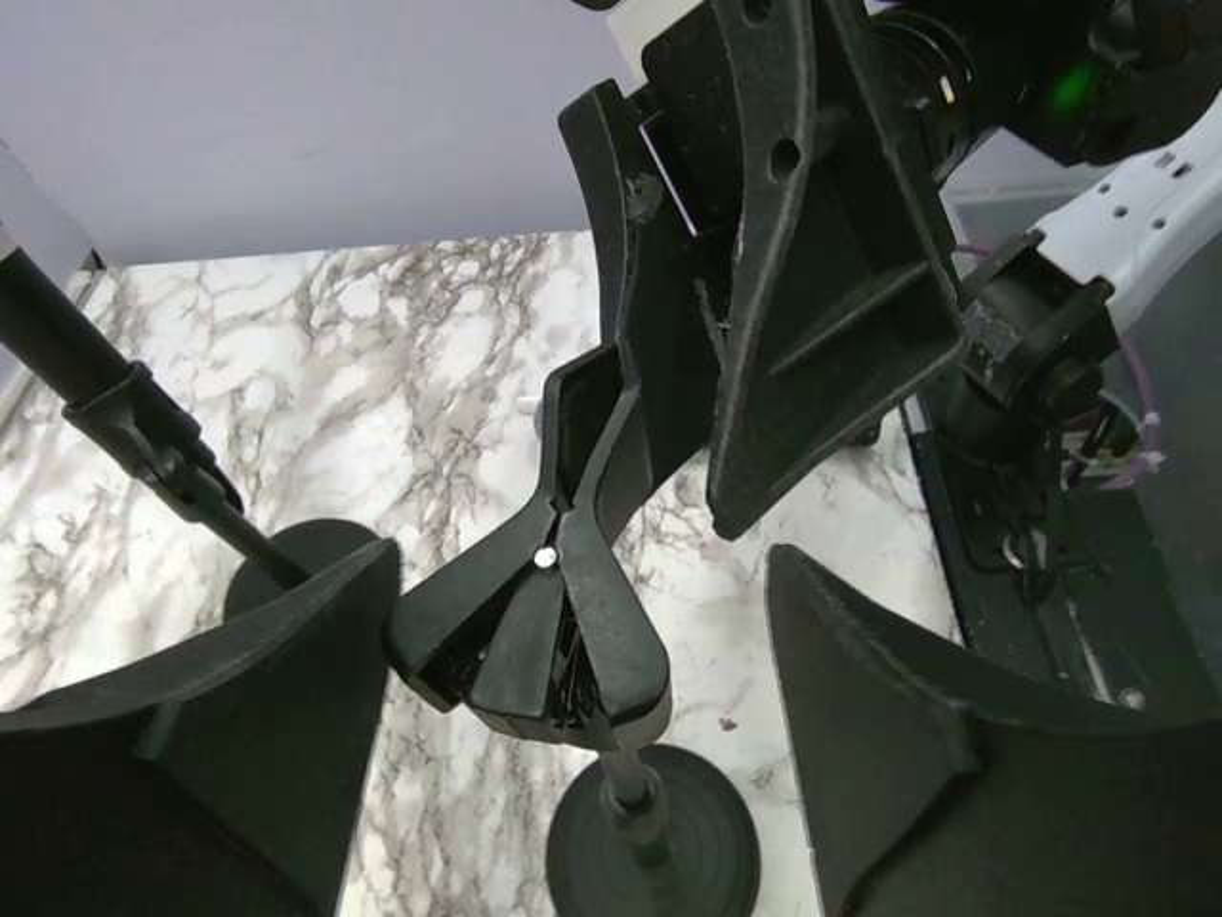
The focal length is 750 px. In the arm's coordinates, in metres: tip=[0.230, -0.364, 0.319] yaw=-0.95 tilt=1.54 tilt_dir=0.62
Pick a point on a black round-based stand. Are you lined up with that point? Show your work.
Black round-based stand: pixel (701, 864)
Where the gripper would land if it went straight down: (583, 562)
Offset right in the image ~ 0.015 m
Offset up in the image ~ -0.003 m
Image right, in the arm's axes = (cos(yaw), sin(yaw)) = (cos(-0.95), sin(-0.95)) = (0.582, -0.813)
Image up, in the arm's axes = (-sin(yaw), cos(yaw)) = (0.813, 0.582)
Move = offset right * image right + offset up * image up = 0.015 * (0.582, -0.813) + (-0.003) * (0.813, 0.582) = (0.006, -0.014) m
New position = tip + move = (0.230, -0.364) + (0.006, -0.014) = (0.236, -0.378) m
Length of the move = sqrt(0.006**2 + (-0.014)**2) = 0.015 m
Lined up (within 0.02 m)? 0.015 < 0.02, so yes
